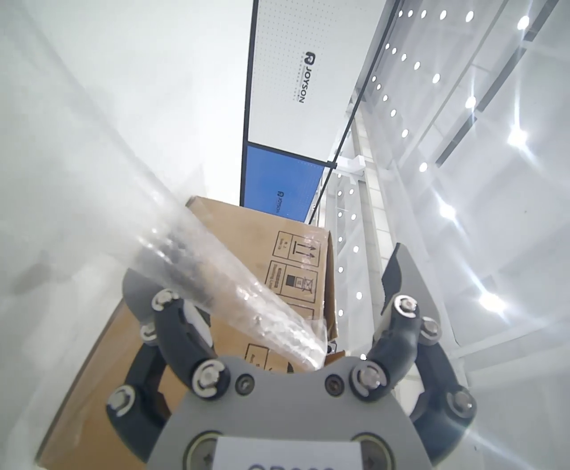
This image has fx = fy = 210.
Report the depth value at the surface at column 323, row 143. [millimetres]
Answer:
2299 millimetres
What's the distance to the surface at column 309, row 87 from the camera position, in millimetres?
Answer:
1949 millimetres
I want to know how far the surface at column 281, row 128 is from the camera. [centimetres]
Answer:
225.2 centimetres
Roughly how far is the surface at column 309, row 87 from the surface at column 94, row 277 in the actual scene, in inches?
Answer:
91.1 inches
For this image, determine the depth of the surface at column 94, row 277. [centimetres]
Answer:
12.9 centimetres
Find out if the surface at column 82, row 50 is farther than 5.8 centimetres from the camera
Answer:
Yes
